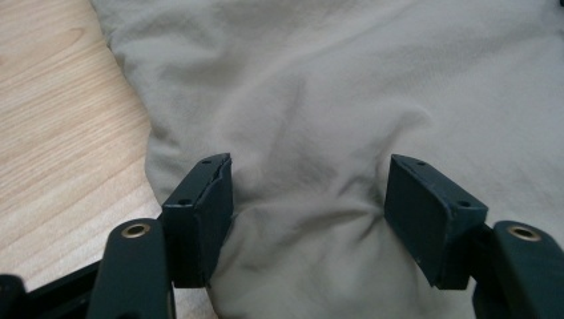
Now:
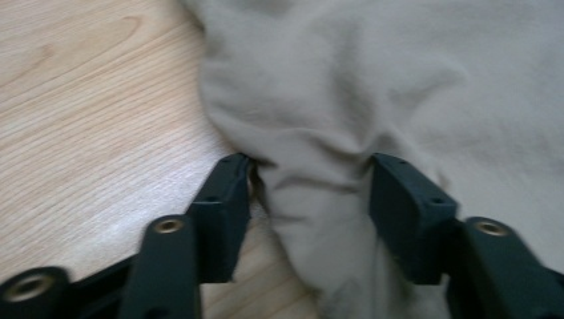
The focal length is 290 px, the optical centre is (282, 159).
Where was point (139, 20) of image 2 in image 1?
[83, 30]
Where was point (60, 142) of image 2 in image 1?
[4, 130]
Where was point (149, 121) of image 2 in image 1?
[87, 106]
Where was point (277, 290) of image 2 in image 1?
hidden
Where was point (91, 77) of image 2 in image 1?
[36, 77]
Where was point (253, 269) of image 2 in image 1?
hidden
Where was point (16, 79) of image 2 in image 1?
out of view
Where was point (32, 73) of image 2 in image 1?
out of view
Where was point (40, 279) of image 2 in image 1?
on the gripper
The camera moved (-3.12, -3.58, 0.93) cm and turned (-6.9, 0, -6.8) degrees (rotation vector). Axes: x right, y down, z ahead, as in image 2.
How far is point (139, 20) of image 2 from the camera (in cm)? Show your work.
Match in image 1: (83, 30)
Lens distortion: small
Without the rotation = (83, 30) rotated by (6.9, 0, 6.8) degrees = (89, -39)
Parallax in y = -39 - 20 = -59 px
Pixels from centre = -39 - 159 = -198 px
Depth = (focal length × move down - pixels from centre × move ahead) / parallax = (290 × (-3.58) - (-198) × 0.93) / (-59) = (-1038.2 - (-184.14)) / (-59) = -854.06 / (-59) = 14.5 cm
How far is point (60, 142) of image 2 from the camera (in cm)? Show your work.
Match in image 1: (4, 130)
Lens distortion: small
Without the rotation = (4, 130) rotated by (6.9, 0, 6.8) degrees = (4, 60)
Parallax in y = 60 - 142 = -82 px
Pixels from centre = 60 - 159 = -99 px
Depth = (focal length × move down - pixels from centre × move ahead) / parallax = (290 × (-3.58) - (-99) × 0.93) / (-82) = (-1038.2 - (-92.07)) / (-82) = -946.13 / (-82) = 11.5 cm
